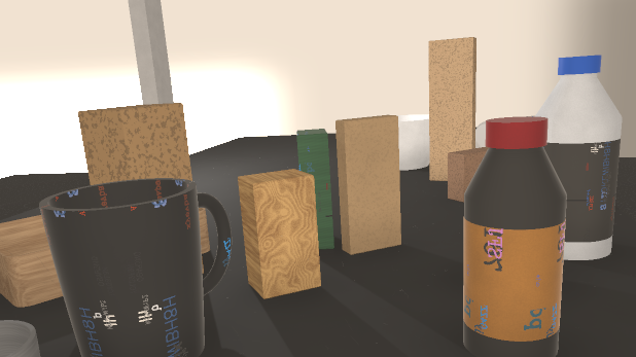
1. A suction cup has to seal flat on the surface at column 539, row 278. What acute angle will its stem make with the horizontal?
0°
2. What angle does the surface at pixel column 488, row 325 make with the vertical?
0°
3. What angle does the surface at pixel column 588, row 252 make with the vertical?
0°
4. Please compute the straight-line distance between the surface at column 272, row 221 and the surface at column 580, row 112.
0.25m
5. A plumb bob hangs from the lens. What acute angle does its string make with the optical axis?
79°
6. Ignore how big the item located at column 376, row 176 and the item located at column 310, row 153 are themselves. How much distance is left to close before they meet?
0.01m
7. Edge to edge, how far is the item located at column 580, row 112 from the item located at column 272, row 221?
0.19m
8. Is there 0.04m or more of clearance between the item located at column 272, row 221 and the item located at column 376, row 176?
yes
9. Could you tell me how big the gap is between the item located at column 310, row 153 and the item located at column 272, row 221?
0.06m
